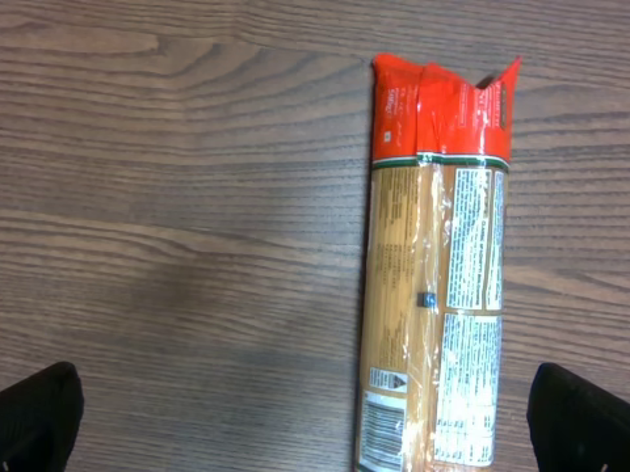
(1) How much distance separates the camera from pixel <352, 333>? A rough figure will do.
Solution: 27 cm
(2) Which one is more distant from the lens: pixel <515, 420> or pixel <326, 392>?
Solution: pixel <326, 392>
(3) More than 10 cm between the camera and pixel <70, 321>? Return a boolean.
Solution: true
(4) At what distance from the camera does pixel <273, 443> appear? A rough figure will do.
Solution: 27 cm
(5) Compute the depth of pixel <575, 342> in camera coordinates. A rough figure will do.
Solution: 28 cm
